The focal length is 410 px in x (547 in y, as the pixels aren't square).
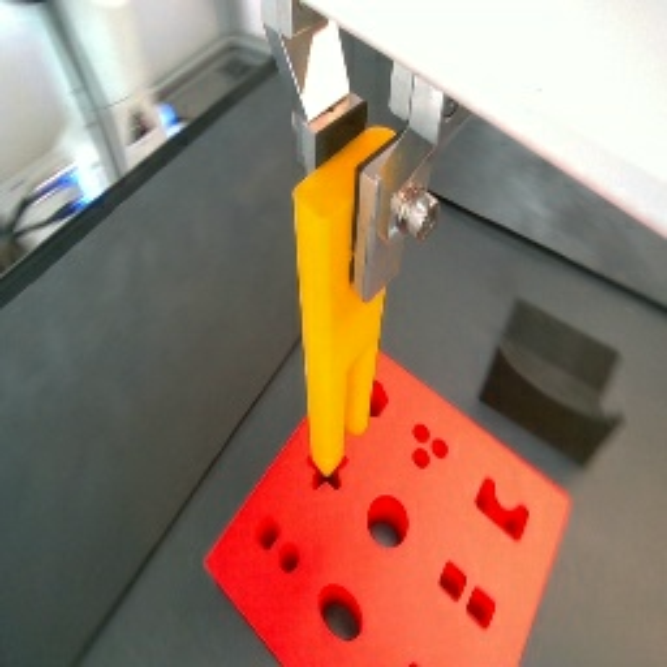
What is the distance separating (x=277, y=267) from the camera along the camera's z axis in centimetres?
49.3

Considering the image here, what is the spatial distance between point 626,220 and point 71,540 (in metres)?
0.684

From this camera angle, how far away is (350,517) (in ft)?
1.170

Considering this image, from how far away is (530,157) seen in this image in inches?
22.59

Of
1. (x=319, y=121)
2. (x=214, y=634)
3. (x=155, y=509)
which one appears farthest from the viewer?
(x=155, y=509)

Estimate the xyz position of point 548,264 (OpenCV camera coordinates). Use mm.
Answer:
(311, -75, 566)

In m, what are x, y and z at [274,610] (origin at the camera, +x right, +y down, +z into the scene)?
(-0.040, 0.164, 0.322)

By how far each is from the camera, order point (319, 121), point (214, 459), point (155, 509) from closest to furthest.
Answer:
point (319, 121), point (155, 509), point (214, 459)

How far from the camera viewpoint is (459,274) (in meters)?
0.561

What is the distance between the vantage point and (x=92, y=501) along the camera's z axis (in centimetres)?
36.2

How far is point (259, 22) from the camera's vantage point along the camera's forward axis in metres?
0.972

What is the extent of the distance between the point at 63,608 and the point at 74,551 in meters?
0.035

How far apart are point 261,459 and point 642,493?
0.391 m

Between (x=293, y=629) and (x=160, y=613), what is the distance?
0.137 meters

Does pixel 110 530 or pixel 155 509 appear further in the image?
pixel 155 509

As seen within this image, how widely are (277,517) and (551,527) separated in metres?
0.236

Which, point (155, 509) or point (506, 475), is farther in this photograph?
point (155, 509)

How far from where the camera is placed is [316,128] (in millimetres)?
122

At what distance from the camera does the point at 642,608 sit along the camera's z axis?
361 millimetres

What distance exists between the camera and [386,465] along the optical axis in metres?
0.379

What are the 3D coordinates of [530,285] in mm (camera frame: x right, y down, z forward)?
(277, -52, 548)

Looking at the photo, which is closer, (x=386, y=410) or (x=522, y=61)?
(x=522, y=61)

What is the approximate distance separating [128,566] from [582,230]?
620 millimetres
